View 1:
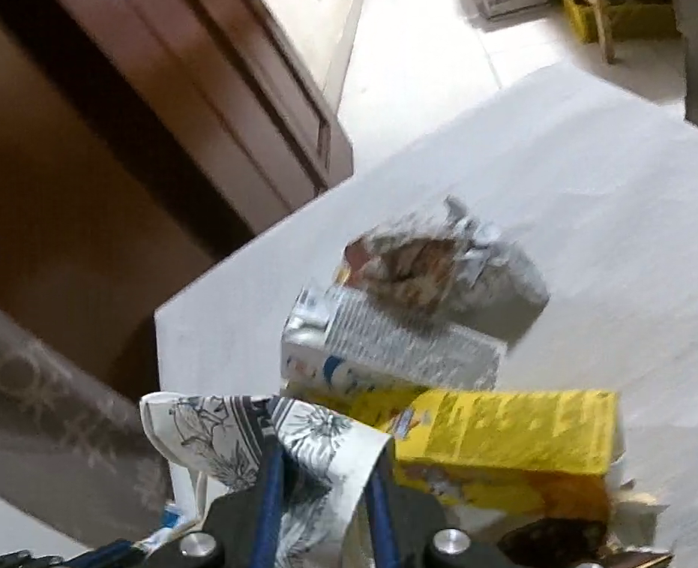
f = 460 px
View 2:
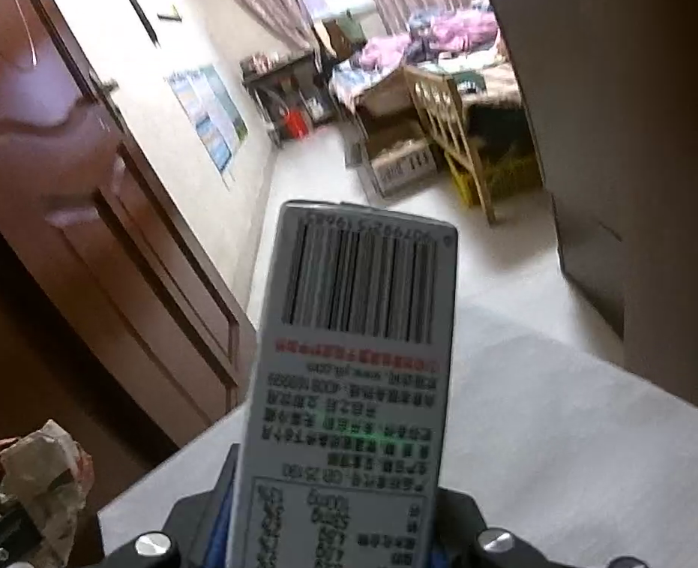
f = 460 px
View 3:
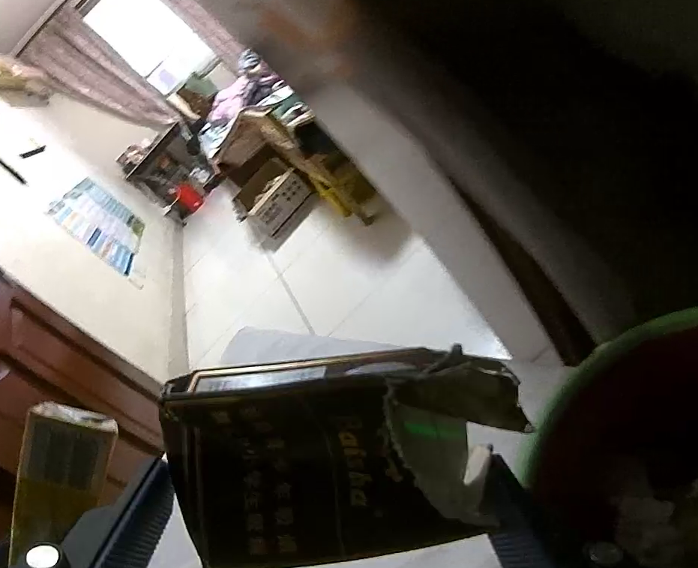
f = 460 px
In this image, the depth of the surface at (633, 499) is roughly 253 mm.
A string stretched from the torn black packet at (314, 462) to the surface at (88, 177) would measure 3717 mm.
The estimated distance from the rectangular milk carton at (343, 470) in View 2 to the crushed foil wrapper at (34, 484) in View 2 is 154 mm.
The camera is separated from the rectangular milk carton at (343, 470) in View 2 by 78 mm.
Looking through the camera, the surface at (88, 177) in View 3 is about 3101 mm away.
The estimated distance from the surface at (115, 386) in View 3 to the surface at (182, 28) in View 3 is 4286 mm.
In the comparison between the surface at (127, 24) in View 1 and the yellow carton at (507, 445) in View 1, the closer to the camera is the yellow carton at (507, 445) in View 1.
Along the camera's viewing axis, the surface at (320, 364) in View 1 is 220 mm out.
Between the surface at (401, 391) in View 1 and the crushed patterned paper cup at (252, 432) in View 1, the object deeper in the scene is the surface at (401, 391) in View 1.
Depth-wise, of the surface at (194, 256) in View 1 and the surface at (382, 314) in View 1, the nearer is the surface at (382, 314) in View 1.
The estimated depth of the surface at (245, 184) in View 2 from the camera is 2610 mm.
